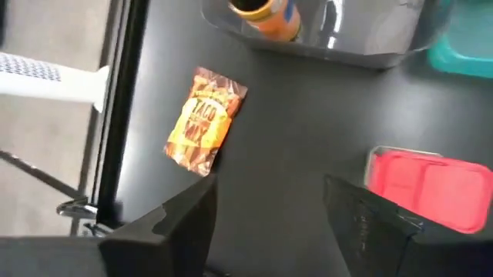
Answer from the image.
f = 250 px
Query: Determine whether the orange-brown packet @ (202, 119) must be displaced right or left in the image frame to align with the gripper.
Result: right
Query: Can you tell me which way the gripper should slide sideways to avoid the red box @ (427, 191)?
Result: left
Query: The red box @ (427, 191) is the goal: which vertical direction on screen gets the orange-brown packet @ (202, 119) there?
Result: down
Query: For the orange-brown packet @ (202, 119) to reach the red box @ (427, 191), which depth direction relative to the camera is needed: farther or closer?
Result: closer
